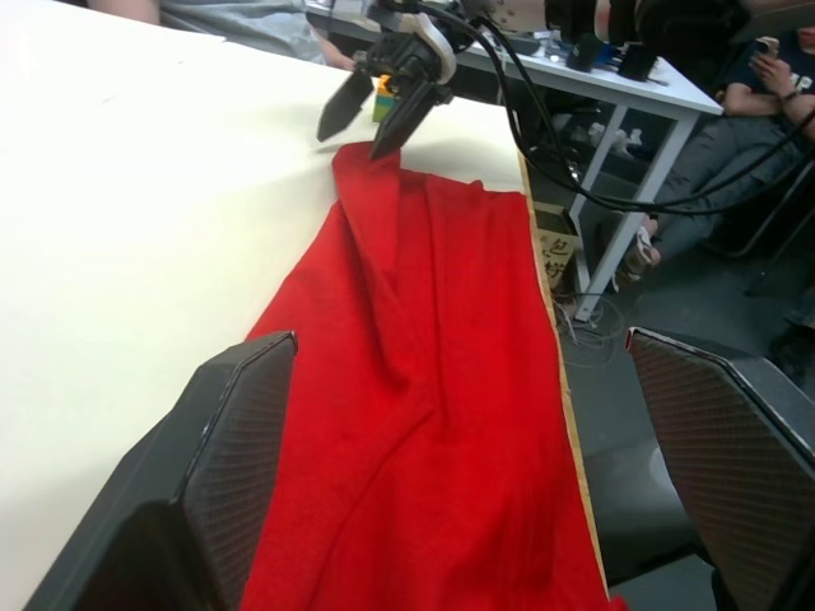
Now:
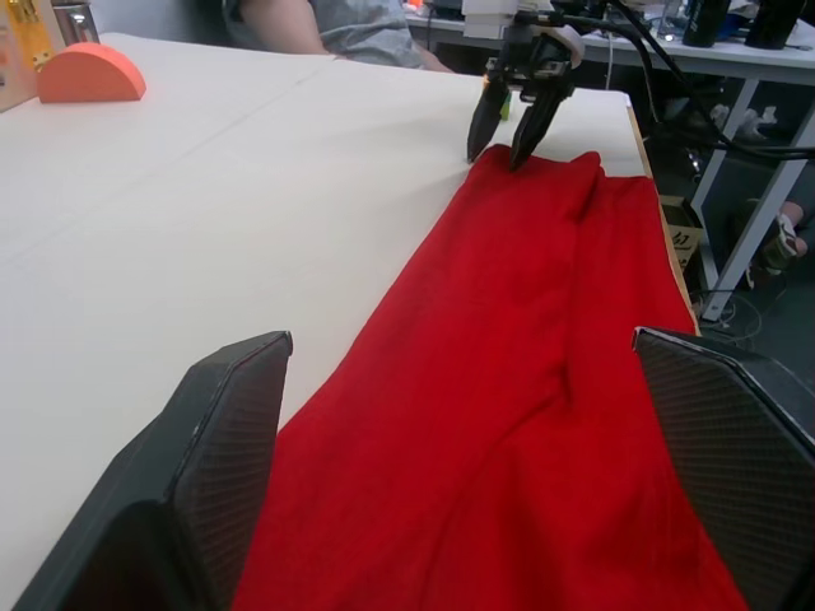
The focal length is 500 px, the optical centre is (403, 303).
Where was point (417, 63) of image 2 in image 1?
[314, 52]
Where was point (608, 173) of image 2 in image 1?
[486, 187]
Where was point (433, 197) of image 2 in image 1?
[318, 201]
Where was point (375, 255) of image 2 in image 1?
[252, 260]
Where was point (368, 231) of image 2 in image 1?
[247, 234]
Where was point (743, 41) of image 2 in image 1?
[615, 70]
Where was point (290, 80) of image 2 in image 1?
[172, 59]
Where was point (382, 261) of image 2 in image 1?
[260, 268]
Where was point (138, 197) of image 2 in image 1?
out of view
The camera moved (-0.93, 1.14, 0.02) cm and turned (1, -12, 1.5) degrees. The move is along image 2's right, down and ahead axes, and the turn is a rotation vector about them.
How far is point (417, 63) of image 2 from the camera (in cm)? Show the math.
Match in image 1: (314, 52)
Lens distortion: small
Corrected for the turn = (314, 52) rotated by (-1, 12, -1.5) degrees = (414, 68)
Shift in y = 68 - 63 = 5 px, too small to triangulate
Estimated depth ~ 91.7 cm
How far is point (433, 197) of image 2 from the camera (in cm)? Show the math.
Match in image 1: (318, 201)
Lens distortion: small
Corrected for the turn = (318, 201) rotated by (-1, 12, -1.5) degrees = (421, 212)
Shift in y = 212 - 197 = 15 px
Pixels from centre = 212 - 303 = -91 px
Depth = (focal length * move down - pixels from centre * move ahead) / shift = (500 * 1.14 - (-91) * 0.02) / 15 = (570 - (-1.82)) / 15 = 571.82 / 15 = 38.1 cm
